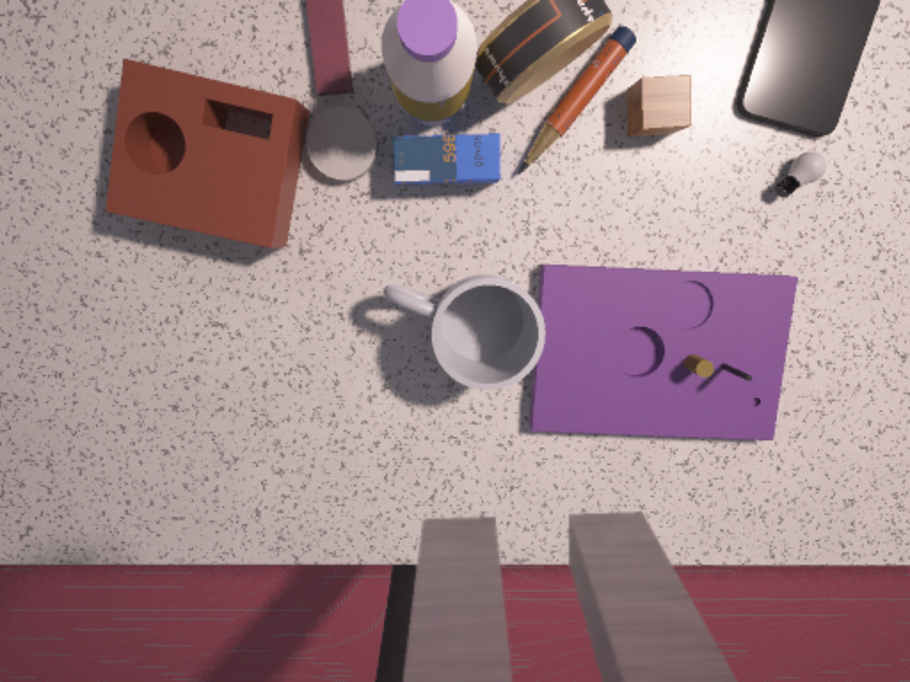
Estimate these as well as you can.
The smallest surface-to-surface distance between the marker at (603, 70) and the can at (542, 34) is 0.9 cm.
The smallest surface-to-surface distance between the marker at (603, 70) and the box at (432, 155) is 1.4 cm.
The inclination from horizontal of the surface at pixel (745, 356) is 0°.
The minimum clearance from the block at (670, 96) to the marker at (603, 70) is 1.5 cm.
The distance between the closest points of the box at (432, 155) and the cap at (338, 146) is 1.2 cm.
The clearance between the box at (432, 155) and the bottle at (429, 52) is 1.2 cm.
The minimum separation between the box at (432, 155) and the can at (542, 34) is 1.9 cm.
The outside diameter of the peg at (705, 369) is 1.3 cm.
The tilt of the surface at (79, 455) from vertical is 90°.
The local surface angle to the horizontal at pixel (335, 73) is 0°.
